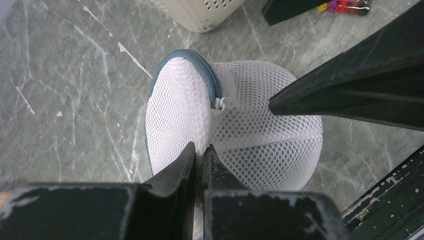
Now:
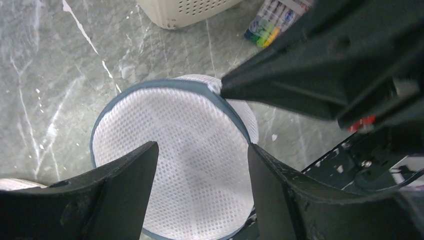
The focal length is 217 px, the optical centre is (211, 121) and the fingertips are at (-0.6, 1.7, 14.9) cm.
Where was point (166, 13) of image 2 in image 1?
[196, 16]
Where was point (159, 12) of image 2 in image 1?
[189, 18]
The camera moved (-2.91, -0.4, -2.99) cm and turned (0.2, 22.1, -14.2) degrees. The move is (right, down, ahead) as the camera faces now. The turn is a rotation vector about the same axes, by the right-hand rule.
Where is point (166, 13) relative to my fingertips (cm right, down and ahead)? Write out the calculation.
Match in image 1: (196, 16)
Lens distortion: small
With the camera's turn undone = (196, 16) rotated by (-0.2, -22.1, 14.2) degrees = (136, -3)
Shift in x = 136 − 166 = -30 px
Pixels from centre = 136 − 211 = -75 px
Depth = (focal length × move right − pixels from centre × move ahead) ÷ shift = (217 × (-2.91) − (-75) × (-2.99)) ÷ (-30) = (-631.47 − 224.25) ÷ (-30) = -855.72 ÷ (-30) = 28.5 cm
Right of the camera ≈ -5.9 cm
Down from the camera ≈ -14.4 cm
Offset = (right, down, depth) − fingertips = (-5.9, -14.4, 28.5) − (-0.6, 1.7, 14.9) = (-5.3, -16.1, 13.6) cm
Between the fingers? no
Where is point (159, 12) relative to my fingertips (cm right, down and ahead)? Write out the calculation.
Match in image 1: (189, 18)
Lens distortion: small
With the camera's turn undone = (189, 18) rotated by (-0.2, -22.1, 14.2) degrees = (128, -5)
Shift in x = 128 − 159 = -31 px
Pixels from centre = 128 − 211 = -83 px
Depth = (focal length × move right − pixels from centre × move ahead) ÷ shift = (217 × (-2.91) − (-83) × (-2.99)) ÷ (-31) = (-631.47 − 248.17) ÷ (-31) = -879.64 ÷ (-31) = 28.4 cm
Right of the camera = (x − centre x) × depth ÷ focal length = (159 − 211) × 28.4 ÷ 217 = -6.8 cm
Down from the camera = (y − centre y) × depth ÷ focal length = (12 − 121) × 28.4 ÷ 217 = -14.3 cm
Offset = (right, down, depth) − fingertips = (-6.8, -14.3, 28.4) − (-0.6, 1.7, 14.9) = (-6.2, -16.0, 13.5) cm
Between the fingers? no
